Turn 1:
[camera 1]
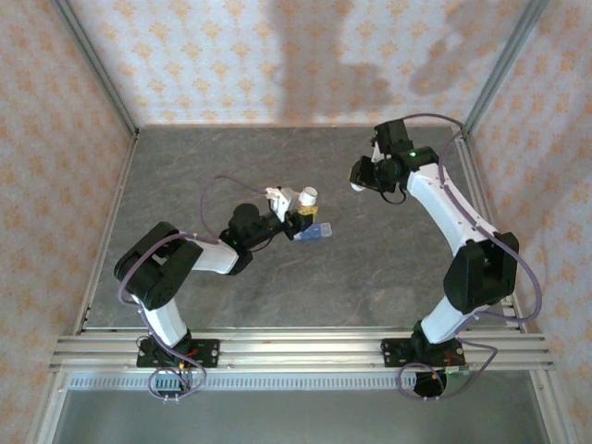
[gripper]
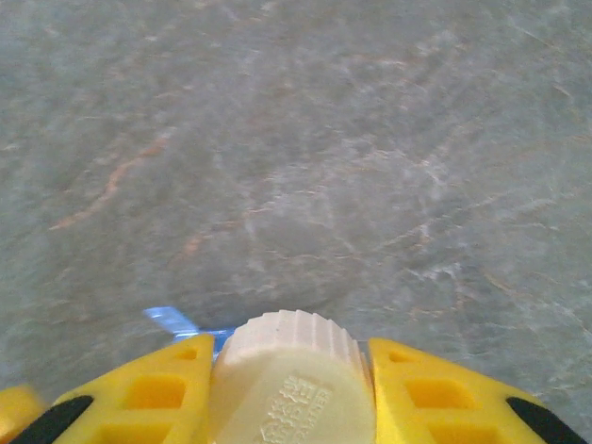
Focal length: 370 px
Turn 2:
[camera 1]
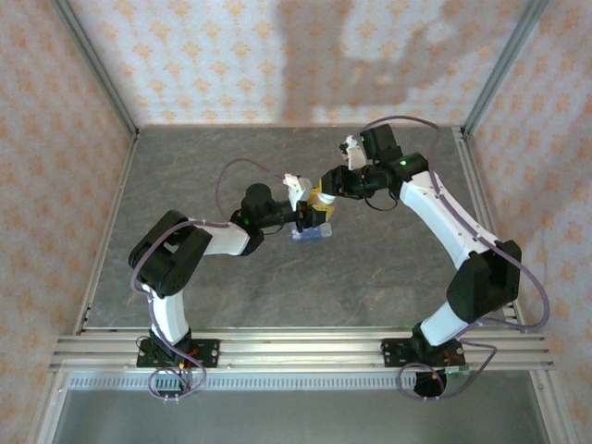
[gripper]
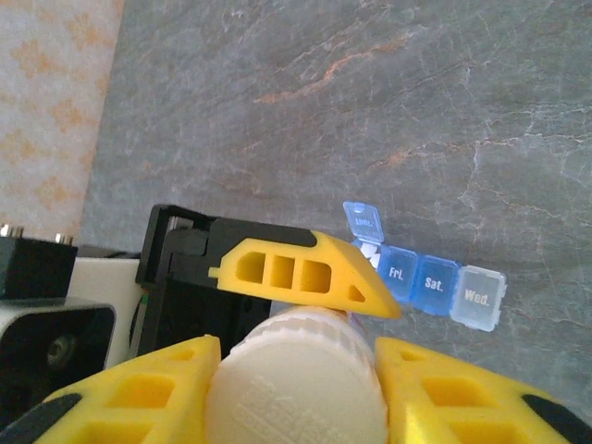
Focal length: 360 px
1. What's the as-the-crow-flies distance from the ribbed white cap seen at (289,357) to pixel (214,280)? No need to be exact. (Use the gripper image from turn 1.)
About 25 centimeters, straight-line.
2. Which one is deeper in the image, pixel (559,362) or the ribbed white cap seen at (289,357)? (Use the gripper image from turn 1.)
pixel (559,362)
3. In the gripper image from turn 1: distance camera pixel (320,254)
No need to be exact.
Its depth is about 28 centimeters.
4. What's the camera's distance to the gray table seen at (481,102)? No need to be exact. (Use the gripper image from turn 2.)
That's 27 centimeters.
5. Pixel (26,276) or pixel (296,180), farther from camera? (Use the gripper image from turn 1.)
Pixel (26,276) sits farther back.
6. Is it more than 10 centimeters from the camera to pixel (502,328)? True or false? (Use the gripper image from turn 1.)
True.
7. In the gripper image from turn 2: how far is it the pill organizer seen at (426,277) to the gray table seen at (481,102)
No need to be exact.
approx 14 centimeters
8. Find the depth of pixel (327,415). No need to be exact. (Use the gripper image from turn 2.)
It's roughly 7 centimeters from the lens.
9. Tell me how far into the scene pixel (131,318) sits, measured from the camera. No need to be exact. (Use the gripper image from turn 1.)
I'd say 35 centimeters.
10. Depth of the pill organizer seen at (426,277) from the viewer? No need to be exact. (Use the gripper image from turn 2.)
26 centimeters or so.
